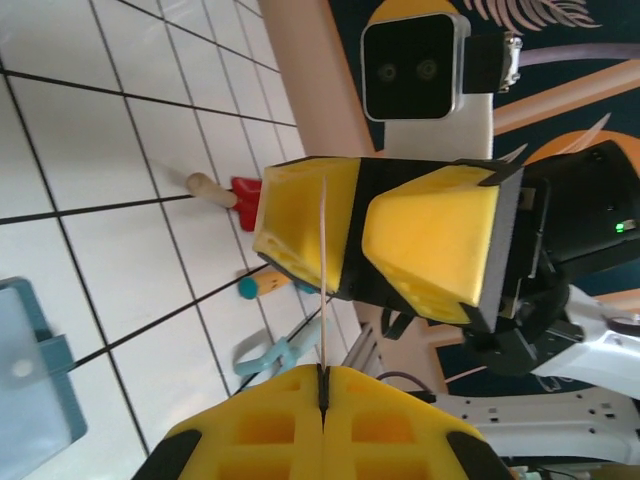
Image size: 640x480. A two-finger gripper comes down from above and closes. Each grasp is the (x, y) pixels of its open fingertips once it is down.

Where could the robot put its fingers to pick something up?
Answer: [[197, 170], [209, 226]]

